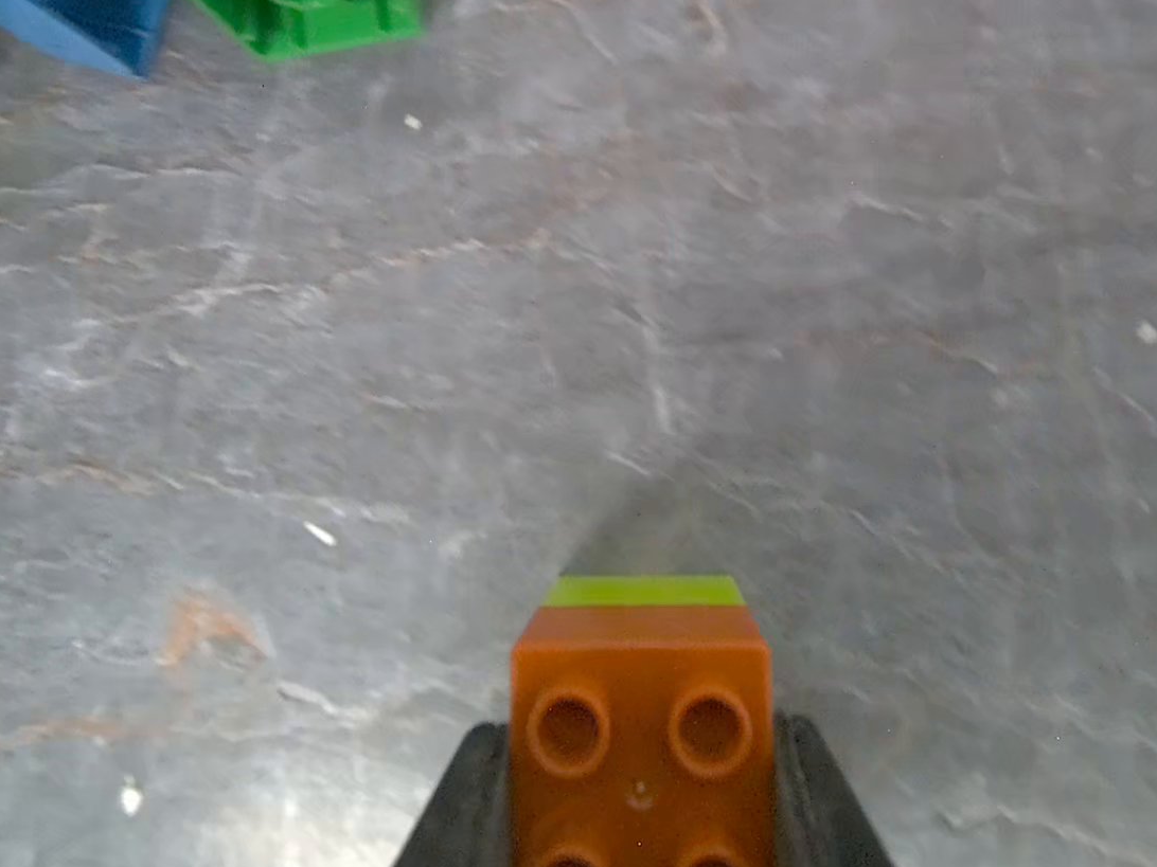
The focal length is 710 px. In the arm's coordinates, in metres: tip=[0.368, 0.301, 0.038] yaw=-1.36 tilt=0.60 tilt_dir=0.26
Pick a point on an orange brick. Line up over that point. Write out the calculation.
Orange brick: at (640, 804)
Going straight down, the gripper lands at: (641, 758)
Offset right in the image: about 0.000 m
Offset up in the image: about 0.001 m
Image right, in the arm's axes = (cos(yaw), sin(yaw)) = (cos(-1.36), sin(-1.36)) = (0.209, -0.978)
Image up, in the arm's axes = (-sin(yaw), cos(yaw)) = (0.978, 0.209)
Move = offset right * image right + offset up * image up = 0.000 * (0.209, -0.978) + 0.001 * (0.978, 0.209) = (0.001, 0.000) m
Target = tip + move = (0.368, 0.301) + (0.001, 0.000) = (0.369, 0.301) m
Length of the move = sqrt(0.001^2 + 0.000^2) = 0.001 m
Lined up before moving (within 0.02 m)? 0.001 < 0.02, so yes
